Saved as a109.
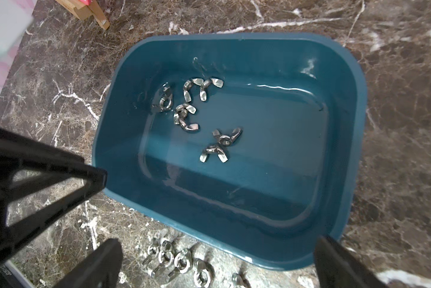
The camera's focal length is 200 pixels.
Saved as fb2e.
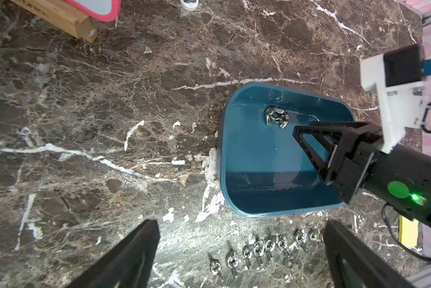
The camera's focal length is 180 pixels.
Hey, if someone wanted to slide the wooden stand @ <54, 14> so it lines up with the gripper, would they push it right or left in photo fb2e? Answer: right
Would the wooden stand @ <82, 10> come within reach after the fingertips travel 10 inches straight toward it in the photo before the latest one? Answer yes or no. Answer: no
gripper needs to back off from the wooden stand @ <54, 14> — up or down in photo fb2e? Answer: down
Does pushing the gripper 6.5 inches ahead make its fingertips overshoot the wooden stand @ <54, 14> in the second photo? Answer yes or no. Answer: yes
